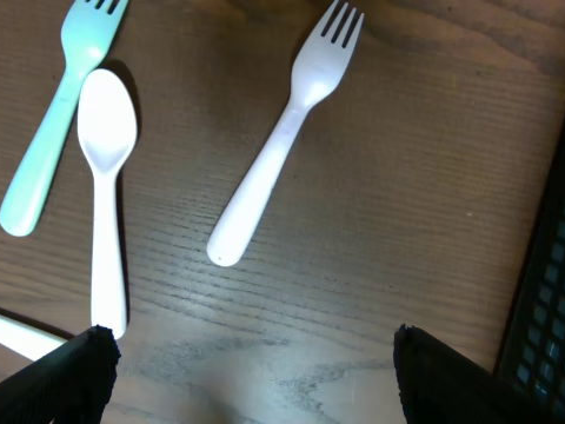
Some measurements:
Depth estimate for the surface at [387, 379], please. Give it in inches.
Roughly 10.0 in from the viewpoint.
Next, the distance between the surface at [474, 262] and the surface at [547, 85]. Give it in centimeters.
roughly 10.6 cm
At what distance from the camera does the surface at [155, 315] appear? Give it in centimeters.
Looks like 23.5 cm.
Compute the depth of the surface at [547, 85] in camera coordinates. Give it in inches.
Approximately 8.7 in.
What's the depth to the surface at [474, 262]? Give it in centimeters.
That's 24.0 cm.
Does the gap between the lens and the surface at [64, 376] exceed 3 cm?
Yes
